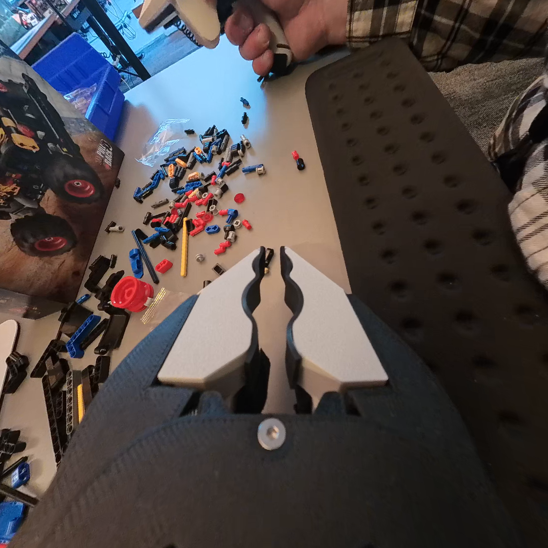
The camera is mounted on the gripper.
[request] Let me know whether the surface at (77,378) is farther from the camera than 9 centimetres.
[reply] Yep.
[request] Say which is nearer to the lens: the surface at (322,65) or the surface at (251,280).
[reply] surface at (251,280)
[request] Tell me the distance from the viewpoint to the surface at (201,126). [centimetres] Just the number.
[reply] 31.7
[request] Give the depth of the surface at (315,130) relative to the camera. [centimetres] Just the number.
[reply] 21.3
[request] Is it the surface at (363,335) or the surface at (154,85) that's closer to the camera?
[reply] surface at (363,335)
